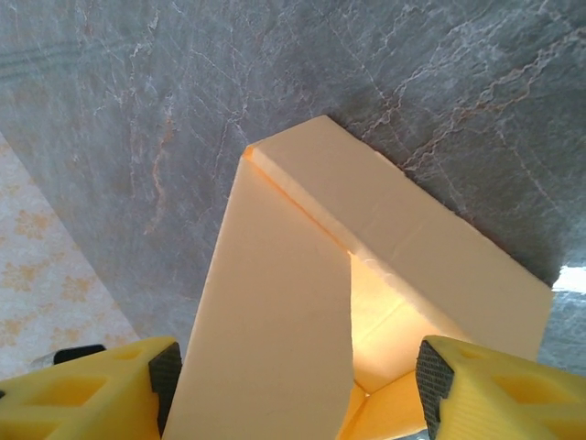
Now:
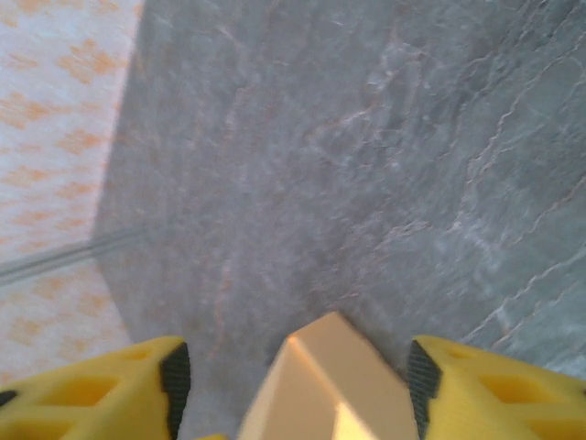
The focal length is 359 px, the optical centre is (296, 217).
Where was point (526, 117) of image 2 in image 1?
out of view
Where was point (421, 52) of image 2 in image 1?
out of view
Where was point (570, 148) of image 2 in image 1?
out of view
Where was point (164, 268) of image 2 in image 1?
[71, 107]
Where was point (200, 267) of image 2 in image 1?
[126, 107]
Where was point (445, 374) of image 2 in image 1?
on the gripper
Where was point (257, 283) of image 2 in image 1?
[221, 137]
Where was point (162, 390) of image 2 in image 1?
on the gripper
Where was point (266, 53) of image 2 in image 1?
out of view
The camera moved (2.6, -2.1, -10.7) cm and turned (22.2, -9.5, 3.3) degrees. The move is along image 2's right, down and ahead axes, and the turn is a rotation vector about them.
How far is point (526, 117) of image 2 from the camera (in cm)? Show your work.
Same point in image 1: out of view, so can't triangulate
Depth by eye ≈ 13.6 cm
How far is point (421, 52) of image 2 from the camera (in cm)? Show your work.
Same point in image 1: out of view, so can't triangulate
Depth by eye ≈ 15.7 cm
